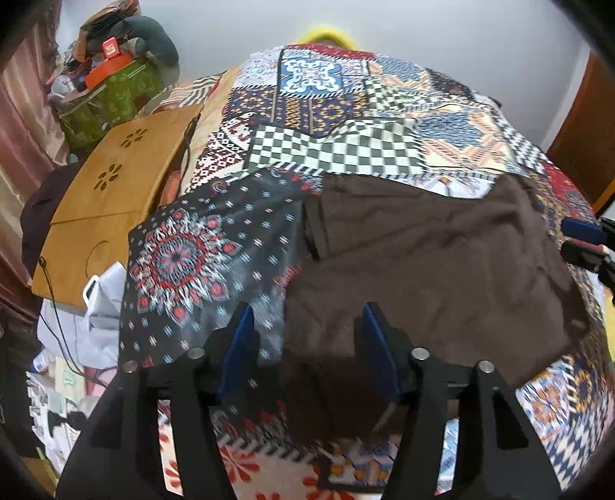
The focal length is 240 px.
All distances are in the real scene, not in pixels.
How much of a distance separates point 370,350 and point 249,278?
111 millimetres

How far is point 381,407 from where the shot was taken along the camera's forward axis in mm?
102

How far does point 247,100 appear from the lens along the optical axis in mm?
367

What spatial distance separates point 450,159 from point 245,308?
0.267 m

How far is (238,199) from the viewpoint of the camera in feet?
0.709

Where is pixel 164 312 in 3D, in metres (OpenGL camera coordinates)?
(-0.110, -0.049, -0.151)

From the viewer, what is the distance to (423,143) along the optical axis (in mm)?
248

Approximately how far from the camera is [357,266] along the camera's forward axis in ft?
0.477

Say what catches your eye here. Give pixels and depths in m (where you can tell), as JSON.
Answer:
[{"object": "patchwork bedspread", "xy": [346, 150], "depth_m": 0.256}, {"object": "brown garment", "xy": [431, 262], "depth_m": 0.140}, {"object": "wooden lap table", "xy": [115, 192], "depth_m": 0.311}, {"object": "green bag", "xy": [112, 100]}]

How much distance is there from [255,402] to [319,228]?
5.27 inches

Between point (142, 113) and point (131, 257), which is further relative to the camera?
point (142, 113)

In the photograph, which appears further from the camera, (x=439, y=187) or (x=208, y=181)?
(x=208, y=181)

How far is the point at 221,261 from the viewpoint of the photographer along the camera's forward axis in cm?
17.7

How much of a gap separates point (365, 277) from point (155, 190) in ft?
1.151

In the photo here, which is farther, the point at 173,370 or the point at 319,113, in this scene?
the point at 319,113

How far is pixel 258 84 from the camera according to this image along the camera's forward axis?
0.404 m

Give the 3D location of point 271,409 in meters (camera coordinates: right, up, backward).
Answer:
(-0.026, -0.110, -0.134)

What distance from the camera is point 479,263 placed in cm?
13.5
